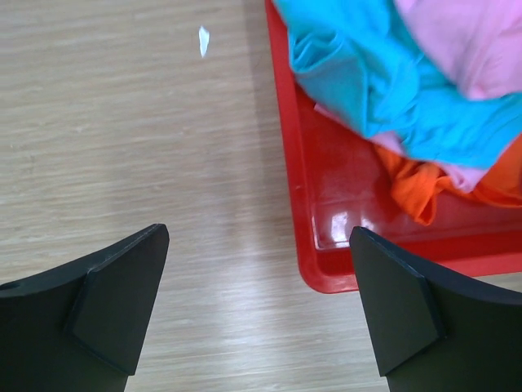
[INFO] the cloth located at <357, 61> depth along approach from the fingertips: 0.136 metres
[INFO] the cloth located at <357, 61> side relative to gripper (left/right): Right
